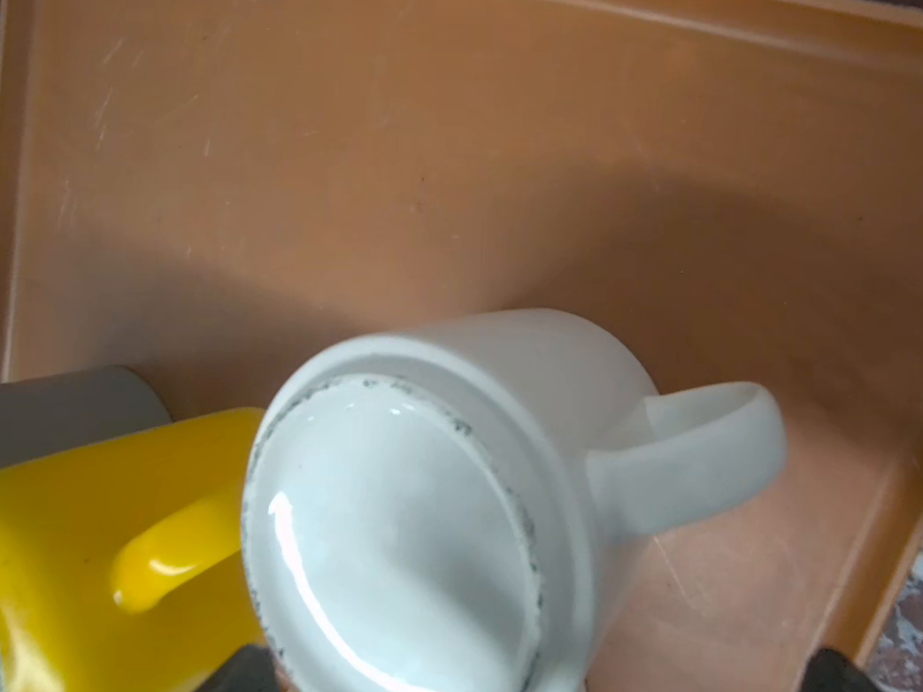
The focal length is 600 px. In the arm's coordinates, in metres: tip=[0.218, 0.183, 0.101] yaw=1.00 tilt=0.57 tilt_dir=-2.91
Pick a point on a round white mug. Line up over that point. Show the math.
Round white mug: pixel (400, 561)
Going straight down, the gripper lands at: (541, 646)
Gap right in the picture ≈ -0.028 m
Gap up in the picture ≈ 0.010 m
Picture right, in the arm's axes = (cos(yaw), sin(yaw)) = (cos(1.00), sin(1.00)) = (0.540, 0.841)
Picture up, in the arm's axes = (-sin(yaw), cos(yaw)) = (-0.841, 0.540)
Move = gap right × picture right + gap up × picture up = -0.028 × (0.540, 0.841) + 0.010 × (-0.841, 0.540) = (-0.024, -0.018) m
Target = tip + move = (0.218, 0.183) + (-0.024, -0.018) = (0.194, 0.165) m
Distance to move = √((-0.024)² + (-0.018)²) = 0.030 m
Lined up to begin with (within 0.02 m)? 0.030 ≥ 0.02, so no
